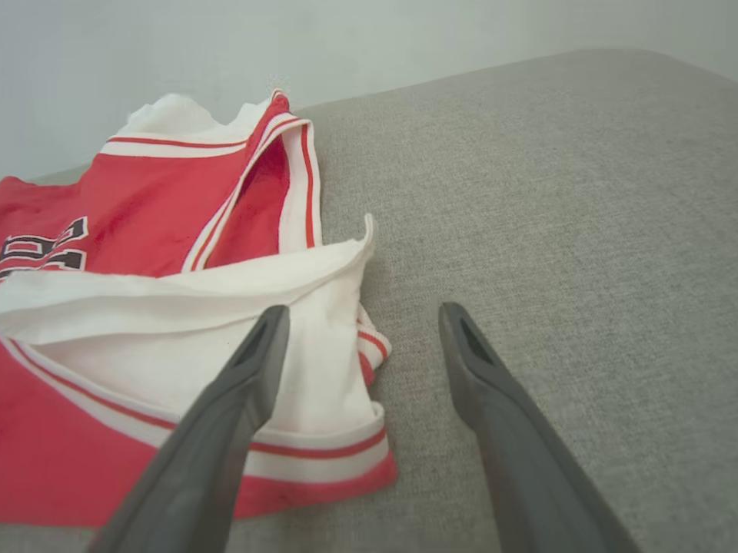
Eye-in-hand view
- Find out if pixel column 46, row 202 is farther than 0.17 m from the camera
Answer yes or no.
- Yes
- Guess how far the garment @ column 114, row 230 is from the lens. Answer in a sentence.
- I'd estimate 0.220 m.
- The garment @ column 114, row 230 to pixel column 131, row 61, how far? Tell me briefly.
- Around 0.410 m.
